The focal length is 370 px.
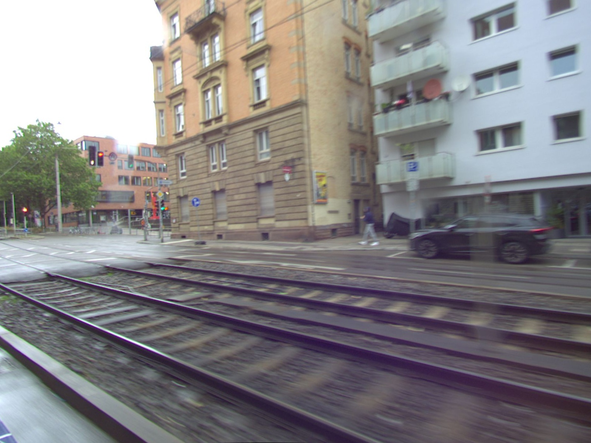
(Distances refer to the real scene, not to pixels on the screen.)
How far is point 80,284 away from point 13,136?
59.0m

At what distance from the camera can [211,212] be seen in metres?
26.4

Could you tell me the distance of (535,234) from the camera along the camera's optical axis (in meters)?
12.0

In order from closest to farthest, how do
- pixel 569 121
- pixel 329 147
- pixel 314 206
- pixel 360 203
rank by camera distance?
1. pixel 569 121
2. pixel 314 206
3. pixel 329 147
4. pixel 360 203

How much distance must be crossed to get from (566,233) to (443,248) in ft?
27.8

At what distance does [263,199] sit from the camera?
23.4 meters

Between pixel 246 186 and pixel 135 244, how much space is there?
12.7 metres

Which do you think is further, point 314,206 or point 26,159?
point 26,159

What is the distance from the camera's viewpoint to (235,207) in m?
24.6

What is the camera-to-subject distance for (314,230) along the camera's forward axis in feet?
69.6

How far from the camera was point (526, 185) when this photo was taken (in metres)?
17.8

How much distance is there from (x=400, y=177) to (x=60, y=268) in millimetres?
16193

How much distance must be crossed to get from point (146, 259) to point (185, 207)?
44.1ft

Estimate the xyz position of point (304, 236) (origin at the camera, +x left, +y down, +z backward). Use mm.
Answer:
(-504, 827, -20905)

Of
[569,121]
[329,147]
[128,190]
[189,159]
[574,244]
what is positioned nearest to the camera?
[574,244]

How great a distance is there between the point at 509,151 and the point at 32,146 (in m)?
63.5

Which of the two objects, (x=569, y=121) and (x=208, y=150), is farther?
(x=208, y=150)

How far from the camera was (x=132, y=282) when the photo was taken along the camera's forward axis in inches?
404

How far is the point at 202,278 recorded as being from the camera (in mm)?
10718

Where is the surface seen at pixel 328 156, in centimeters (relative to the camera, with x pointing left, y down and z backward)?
(-204, -391, -2292)

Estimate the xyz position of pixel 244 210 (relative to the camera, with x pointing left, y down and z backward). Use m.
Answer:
(3.36, -0.70, -24.09)

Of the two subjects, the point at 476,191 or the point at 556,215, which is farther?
the point at 476,191

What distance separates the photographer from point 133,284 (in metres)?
9.88
